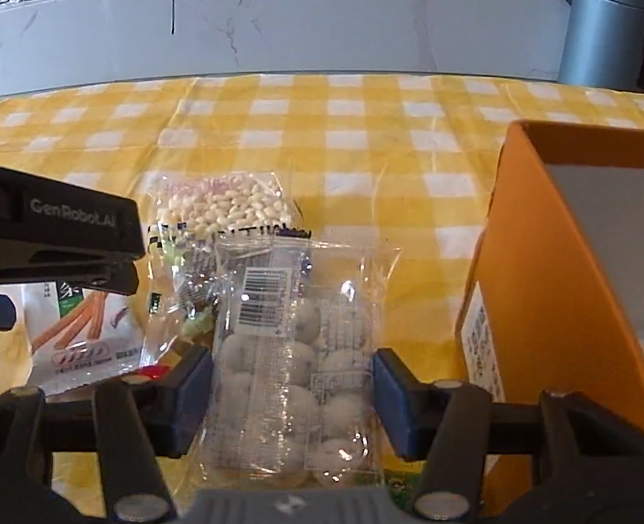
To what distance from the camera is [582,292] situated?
10.9cm

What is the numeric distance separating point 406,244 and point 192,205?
11.9 cm

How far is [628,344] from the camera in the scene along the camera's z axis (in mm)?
87

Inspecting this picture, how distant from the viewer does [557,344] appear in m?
0.12

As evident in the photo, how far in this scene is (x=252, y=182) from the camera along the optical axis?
11.41 inches

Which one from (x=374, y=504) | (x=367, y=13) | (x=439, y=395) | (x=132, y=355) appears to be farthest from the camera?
(x=367, y=13)

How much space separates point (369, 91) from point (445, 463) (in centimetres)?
39.9

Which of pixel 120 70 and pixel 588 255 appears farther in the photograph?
pixel 120 70

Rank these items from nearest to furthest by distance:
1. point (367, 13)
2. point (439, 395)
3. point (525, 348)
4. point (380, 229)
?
point (439, 395)
point (525, 348)
point (380, 229)
point (367, 13)

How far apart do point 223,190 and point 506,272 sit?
0.17 metres

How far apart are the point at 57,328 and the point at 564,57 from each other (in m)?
1.53

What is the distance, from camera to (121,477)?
0.203 feet

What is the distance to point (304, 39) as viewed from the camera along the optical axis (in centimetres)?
137.5

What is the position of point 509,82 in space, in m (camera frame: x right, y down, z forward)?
(0.183, -0.171, 0.453)

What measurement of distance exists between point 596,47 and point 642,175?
133.0cm

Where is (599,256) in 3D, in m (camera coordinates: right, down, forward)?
(0.113, -0.001, 0.187)

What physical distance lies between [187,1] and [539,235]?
1428 millimetres

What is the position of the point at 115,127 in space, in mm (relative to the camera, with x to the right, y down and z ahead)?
(-169, -109, 388)

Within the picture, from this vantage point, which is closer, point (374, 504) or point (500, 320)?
point (374, 504)

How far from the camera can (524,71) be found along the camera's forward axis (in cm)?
142.5

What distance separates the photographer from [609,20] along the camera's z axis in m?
1.11

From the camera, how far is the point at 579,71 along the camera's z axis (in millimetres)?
1269

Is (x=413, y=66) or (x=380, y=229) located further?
(x=413, y=66)
